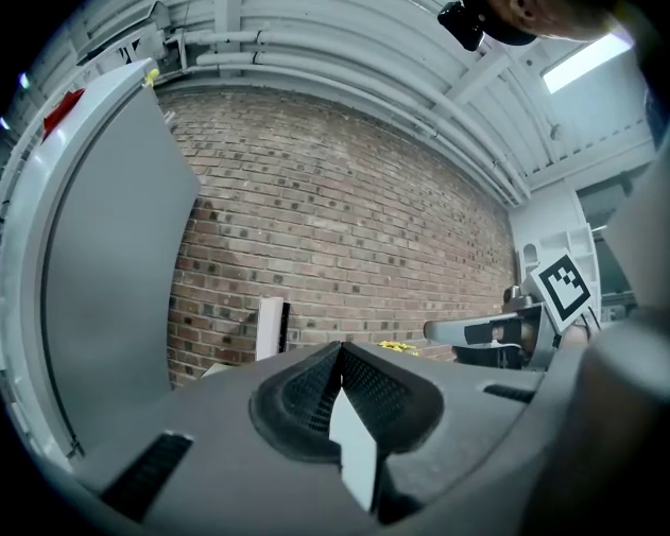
Could you tell me how far apart the spot at [342, 219] and the spot at [353, 322] really are? Use a full sentence.
The spot at [353, 322] lies at a distance from the spot at [342, 219] of about 0.510m.
How much distance separates the camera from the spot at [350, 219]? Use a full sentence.
In this image, the depth of the spot at [350, 219] is roughly 0.801m.
In this picture, how far from the camera is the spot at [353, 322]? Use a full sentence.
The distance between the lens and the spot at [353, 322] is 0.739m.
What's the depth to the spot at [439, 128]? Use a full sentence.
The spot at [439, 128] appears at a camera distance of 0.990m.
Of the spot at [229, 253] and the spot at [336, 334], which sits deeper in the scene? Use a full sentence.
Of the spot at [229, 253] and the spot at [336, 334], the camera is farther from the spot at [336, 334].
How far do you reckon the spot at [350, 219] is from the spot at [229, 253]? Use a full sentence.
The distance from the spot at [350, 219] to the spot at [229, 253] is 0.594m.
For the spot at [463, 144] and the spot at [342, 219], which is farther from the camera? Use a full sentence.
Of the spot at [463, 144] and the spot at [342, 219], the camera is farther from the spot at [463, 144].
Distance, the spot at [439, 128] to the spot at [463, 144]? Use a full sentence.
A straight line from the spot at [439, 128] to the spot at [463, 144] would be 0.324m long.
